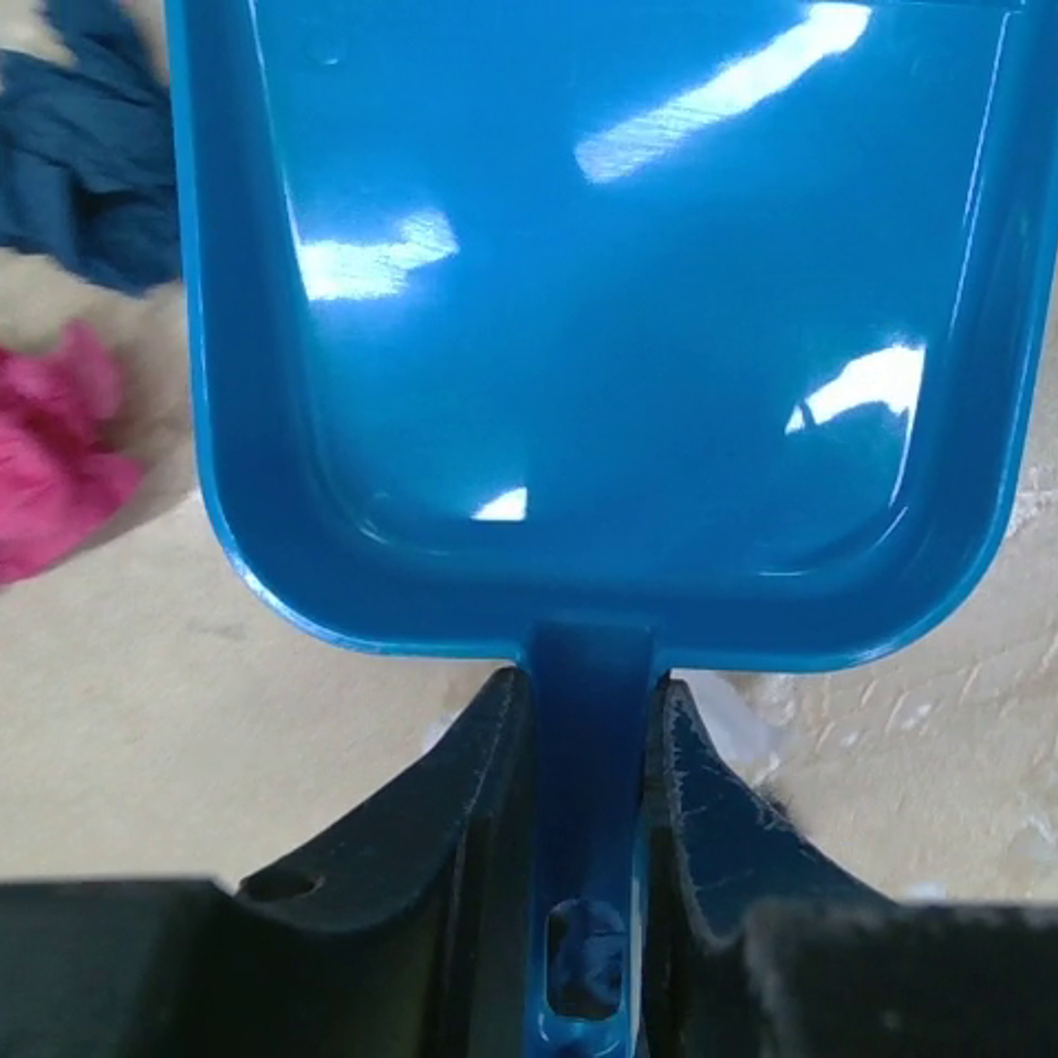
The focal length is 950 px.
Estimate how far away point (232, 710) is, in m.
0.204
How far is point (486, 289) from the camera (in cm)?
14.1
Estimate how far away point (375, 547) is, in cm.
14.8
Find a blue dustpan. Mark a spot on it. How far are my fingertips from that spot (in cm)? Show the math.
Where the fingertips would meet: pixel (591, 693), depth ≈ 14.8 cm
Blue dustpan: pixel (624, 247), depth ≈ 13.9 cm
Forward = object depth - fingertip depth = 13.9 - 14.8 = -0.9 cm
Right of the fingertips ≈ 0.5 cm
Down from the fingertips ≈ -6.7 cm
Total distance = sqrt(forward^2 + right^2 + down^2) = sqrt((-0.9)^2 + 0.5^2 + (-6.7)^2) = 6.8 cm
